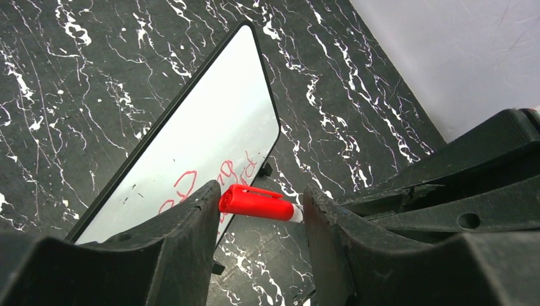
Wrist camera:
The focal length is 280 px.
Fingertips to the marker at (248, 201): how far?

1.5 centimetres.

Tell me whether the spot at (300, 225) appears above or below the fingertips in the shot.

Below.

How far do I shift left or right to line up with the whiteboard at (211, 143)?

Left by 5.3 centimetres.

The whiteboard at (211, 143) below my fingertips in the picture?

No.

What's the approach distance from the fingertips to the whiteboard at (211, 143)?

11.0 centimetres.

